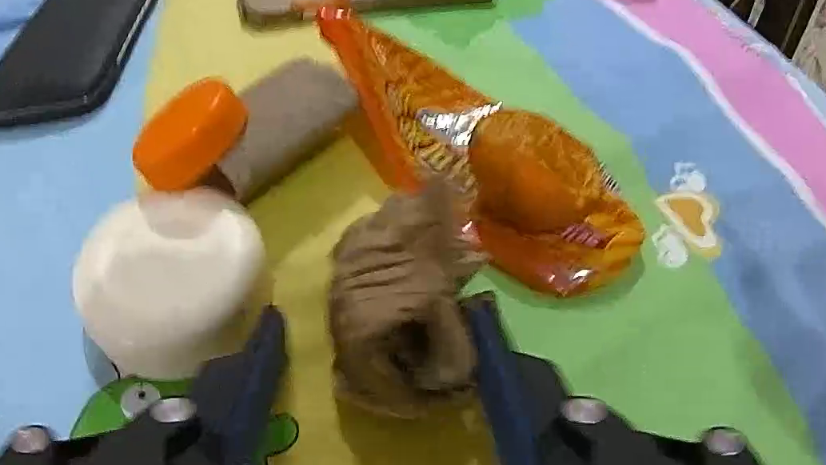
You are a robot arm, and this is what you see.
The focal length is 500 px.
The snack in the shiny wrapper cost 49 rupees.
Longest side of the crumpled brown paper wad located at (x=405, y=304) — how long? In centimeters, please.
4.9 cm
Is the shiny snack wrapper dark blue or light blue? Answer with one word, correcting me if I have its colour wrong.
Orange
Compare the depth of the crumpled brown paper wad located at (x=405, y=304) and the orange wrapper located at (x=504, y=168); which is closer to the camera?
the crumpled brown paper wad
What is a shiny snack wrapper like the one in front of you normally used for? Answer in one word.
Packaging
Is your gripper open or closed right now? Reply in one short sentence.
My gripper is open, with its two fingers spread apart.
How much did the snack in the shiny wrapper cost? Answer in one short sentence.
The snack cost 49 rupees.
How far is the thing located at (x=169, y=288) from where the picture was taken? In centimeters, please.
12.0 cm
